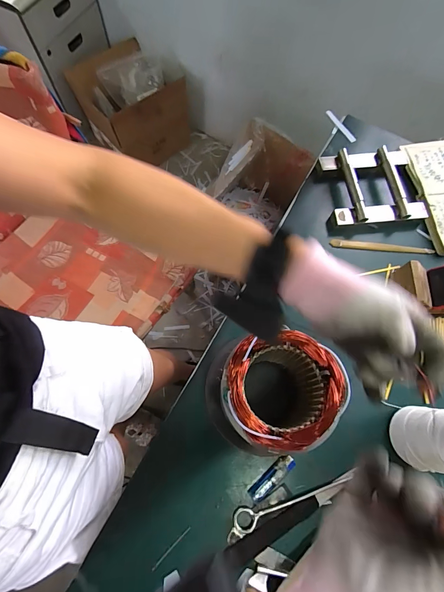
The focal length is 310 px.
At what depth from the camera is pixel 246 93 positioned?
4.505ft

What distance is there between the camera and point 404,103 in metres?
1.14

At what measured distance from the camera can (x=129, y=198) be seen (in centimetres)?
25.6

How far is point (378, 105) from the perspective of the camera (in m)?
1.18

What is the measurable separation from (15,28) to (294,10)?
0.98 meters

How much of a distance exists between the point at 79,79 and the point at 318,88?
1010 millimetres

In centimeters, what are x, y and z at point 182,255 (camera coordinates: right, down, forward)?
(-3.7, -3.8, 28.5)

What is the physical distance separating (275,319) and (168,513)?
1.302 ft

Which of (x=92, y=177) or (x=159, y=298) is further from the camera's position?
(x=159, y=298)

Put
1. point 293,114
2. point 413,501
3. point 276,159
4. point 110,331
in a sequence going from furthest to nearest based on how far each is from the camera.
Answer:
point 293,114 → point 276,159 → point 110,331 → point 413,501

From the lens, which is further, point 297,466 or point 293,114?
point 293,114

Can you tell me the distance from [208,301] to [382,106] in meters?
1.03

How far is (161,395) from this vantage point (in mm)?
1197

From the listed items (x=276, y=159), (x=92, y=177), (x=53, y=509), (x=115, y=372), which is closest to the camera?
(x=92, y=177)

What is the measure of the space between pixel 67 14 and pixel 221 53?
606mm

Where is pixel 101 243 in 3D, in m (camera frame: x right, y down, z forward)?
(-0.322, -0.142, 0.817)

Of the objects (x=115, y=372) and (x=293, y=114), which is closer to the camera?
(x=115, y=372)

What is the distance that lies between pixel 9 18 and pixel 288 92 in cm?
103.7

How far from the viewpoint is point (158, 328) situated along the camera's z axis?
128.0cm

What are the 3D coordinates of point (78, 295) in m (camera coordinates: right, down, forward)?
(-0.363, -0.001, 0.771)

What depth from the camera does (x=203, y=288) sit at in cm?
135.2

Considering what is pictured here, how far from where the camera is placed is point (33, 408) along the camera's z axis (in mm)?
302

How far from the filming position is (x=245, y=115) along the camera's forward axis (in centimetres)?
143.1
